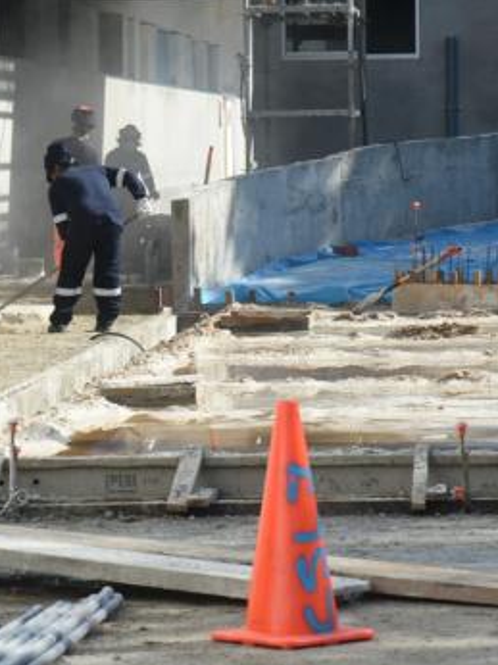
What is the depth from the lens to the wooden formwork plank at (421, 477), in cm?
1203.1
